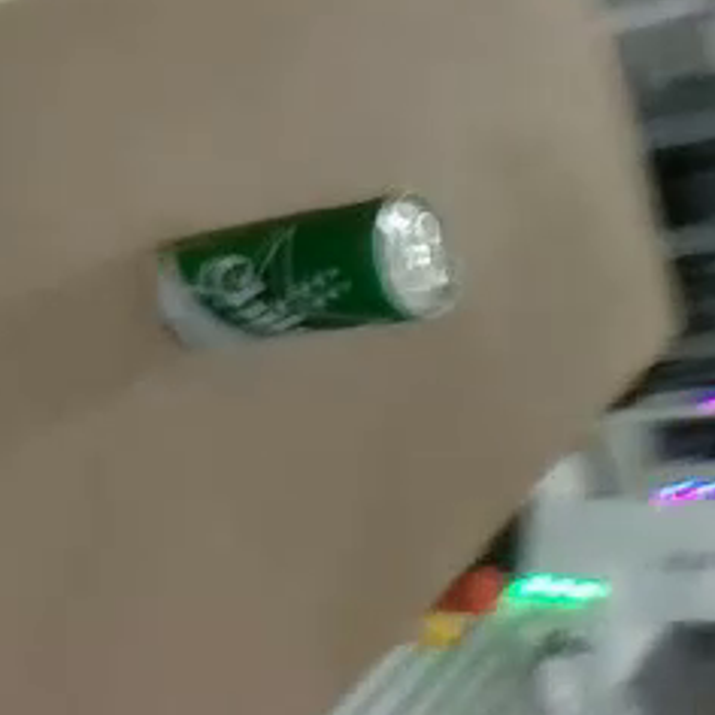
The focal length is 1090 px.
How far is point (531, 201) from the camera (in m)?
0.81
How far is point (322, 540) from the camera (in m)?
0.57
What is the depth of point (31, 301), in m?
0.42
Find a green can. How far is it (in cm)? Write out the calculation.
Pixel: (355, 265)
Opposite edges: (296, 216), (315, 332)
Size in pixels = √((315 − 296)² + (332 − 216)²) = 118 px
Actual size ≈ 5.0 cm
Depth = focal length × actual size ÷ size in pixels = 1090 × 5.0 ÷ 118 = 46.2 cm
